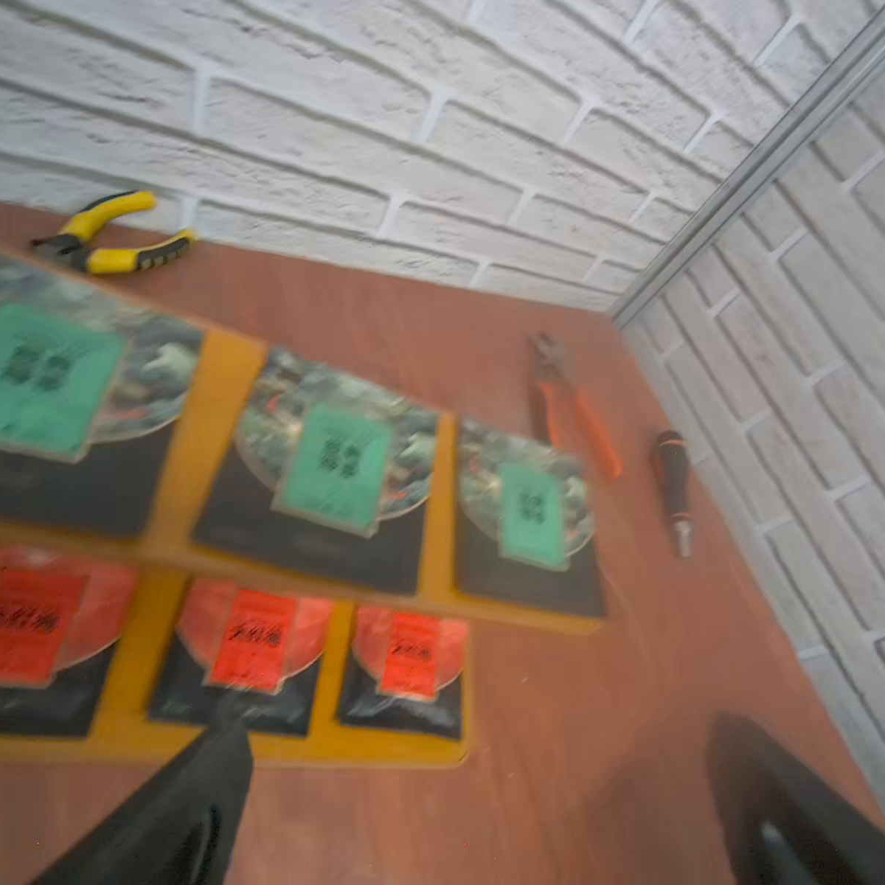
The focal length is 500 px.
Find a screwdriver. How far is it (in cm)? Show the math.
Position in the image: (667, 456)
Edges: (665, 430), (688, 557)
Size in pixels = √((688 − 665)² + (557 − 430)²) = 129 px
Physical size ≈ 14.3 cm
Depth = focal length × physical size ÷ size in pixels = 500 × 14.3 ÷ 129 = 55.4 cm
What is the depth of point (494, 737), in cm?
34.0
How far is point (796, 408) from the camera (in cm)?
61.3
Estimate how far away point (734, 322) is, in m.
0.664
